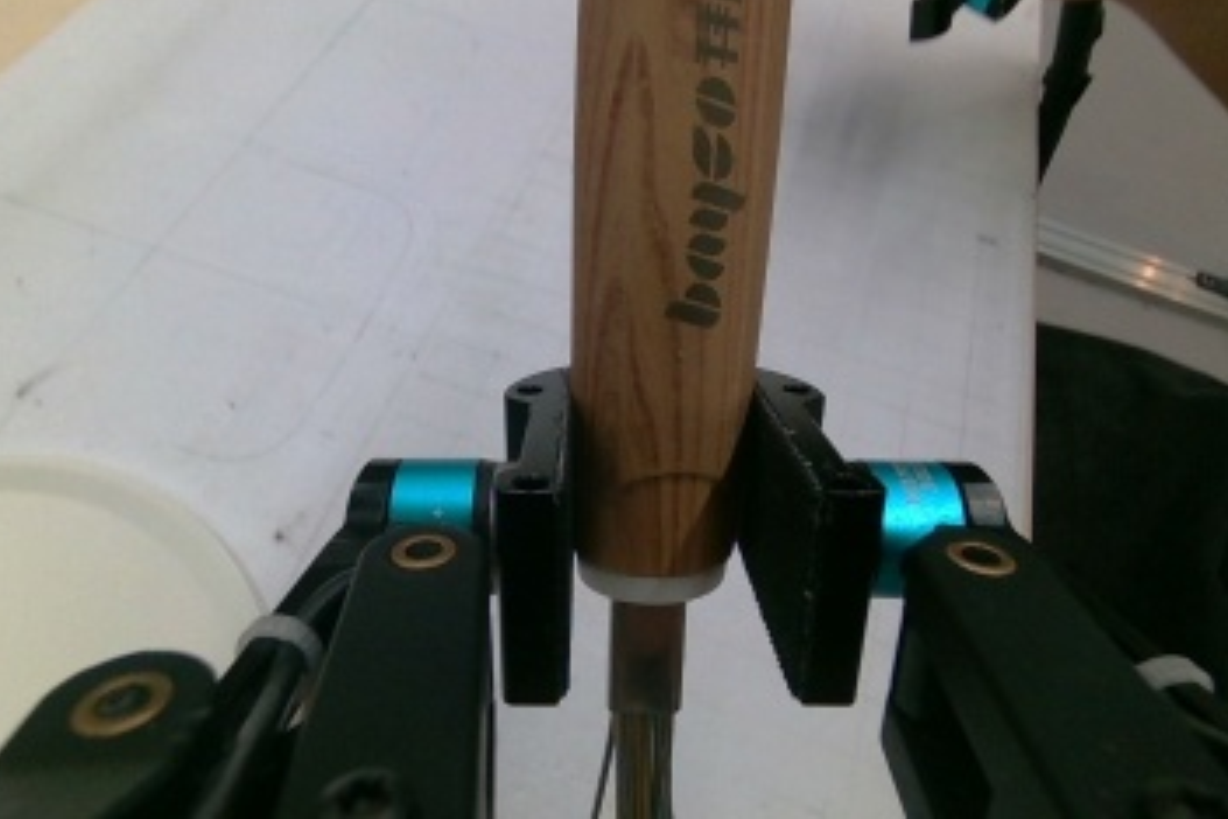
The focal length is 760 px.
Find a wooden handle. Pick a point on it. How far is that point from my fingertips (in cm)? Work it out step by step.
Where the fingertips would meet: pixel (649, 449), depth ≈ 11.4 cm
Wooden handle: pixel (680, 36), depth ≈ 7.8 cm
Forward = object depth − fingertip depth = 7.8 − 11.4 = -3.6 cm
Right of the fingertips ≈ 0.0 cm
Down from the fingertips ≈ -4.5 cm
Total distance = √(forward² + right² + down²) = √((-3.6)² + 0.0² + (-4.5)²) = 5.8 cm
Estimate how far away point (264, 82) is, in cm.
38.2
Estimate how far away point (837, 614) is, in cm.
7.0
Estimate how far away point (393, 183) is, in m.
0.356
